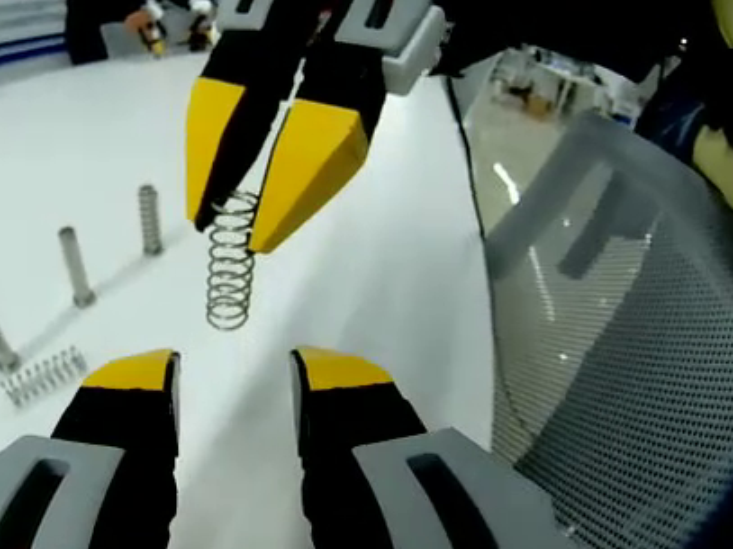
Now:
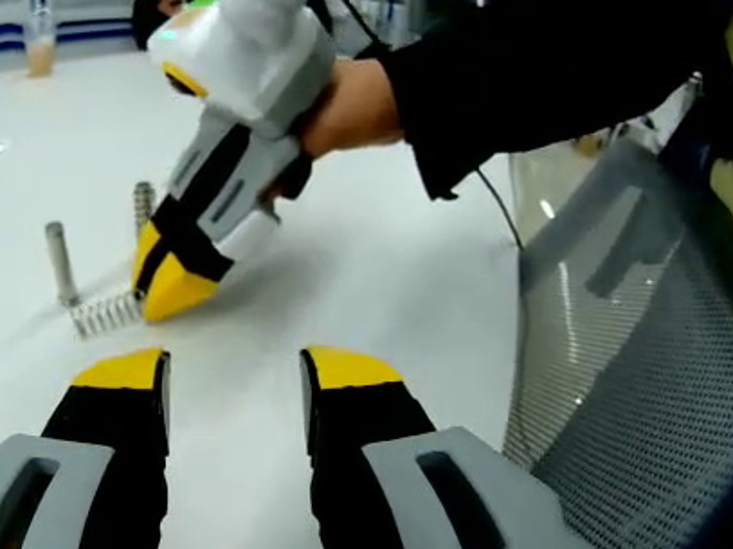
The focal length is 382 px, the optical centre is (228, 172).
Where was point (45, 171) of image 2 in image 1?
out of view
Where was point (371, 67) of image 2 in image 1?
moved
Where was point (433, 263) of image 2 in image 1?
[392, 267]
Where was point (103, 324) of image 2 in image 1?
[47, 386]
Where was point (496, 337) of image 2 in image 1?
[470, 341]
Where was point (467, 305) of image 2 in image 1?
[435, 309]
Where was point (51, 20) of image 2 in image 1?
out of view
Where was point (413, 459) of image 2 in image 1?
on the gripper
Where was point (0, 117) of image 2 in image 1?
out of view
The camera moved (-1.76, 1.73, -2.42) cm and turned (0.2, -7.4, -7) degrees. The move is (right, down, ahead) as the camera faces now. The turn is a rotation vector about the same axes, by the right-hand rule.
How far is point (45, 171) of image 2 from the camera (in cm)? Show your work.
Match in image 1: out of view, so can't triangulate
Estimated depth ≈ 39.2 cm
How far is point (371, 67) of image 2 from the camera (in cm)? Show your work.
Match in image 1: it moved, so can't triangulate
Estimated depth ≈ 19.7 cm
